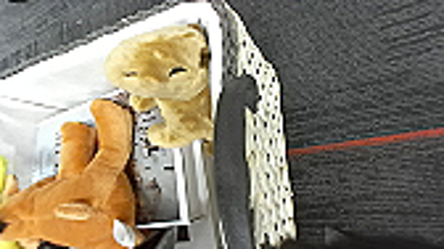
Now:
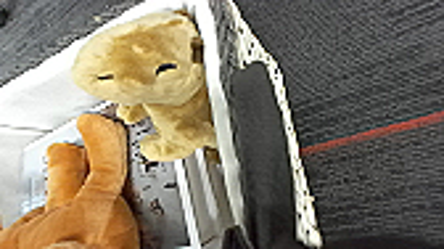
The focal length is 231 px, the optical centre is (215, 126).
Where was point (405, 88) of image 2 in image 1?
[389, 107]
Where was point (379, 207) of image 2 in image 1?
[352, 208]
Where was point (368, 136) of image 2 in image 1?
[352, 145]
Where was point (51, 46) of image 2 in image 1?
[72, 28]
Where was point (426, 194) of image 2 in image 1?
[394, 201]
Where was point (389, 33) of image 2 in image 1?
[382, 57]
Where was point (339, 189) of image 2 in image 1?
[320, 188]
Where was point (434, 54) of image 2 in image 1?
[418, 80]
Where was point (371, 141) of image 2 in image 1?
[353, 150]
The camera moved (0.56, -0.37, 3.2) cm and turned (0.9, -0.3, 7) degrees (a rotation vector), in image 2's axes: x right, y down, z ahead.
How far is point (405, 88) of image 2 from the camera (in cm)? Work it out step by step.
Same point in image 1: (389, 107)
Lens distortion: small
With the camera's turn undone = (389, 107) rotated by (-0.9, 0.3, -7) degrees = (387, 89)
Shift in x = 387 - 405 = -18 px
Pixels from centre = 387 - 215 = 172 px
Depth = (focal length · move right - pixels from centre · move ahead) / shift = (231 · 0.56 - 172 · 3.2) / (-18) = (129.36 - 550.4) / (-18) = -421.04 / (-18) = 23.4 cm
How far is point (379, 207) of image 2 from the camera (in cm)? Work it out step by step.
Same point in image 1: (352, 208)
Lens distortion: small
With the camera's turn undone = (352, 208) rotated by (-0.9, 0.3, -7) degrees = (364, 195)
Shift in x = 364 - 379 = -15 px
Pixels from centre = 364 - 215 = 149 px
Depth = (focal length · move right - pixels from centre · move ahead) / shift = (231 · 0.56 - 149 · 3.2) / (-15) = (129.36 - 476.8) / (-15) = -347.44 / (-15) = 23.2 cm
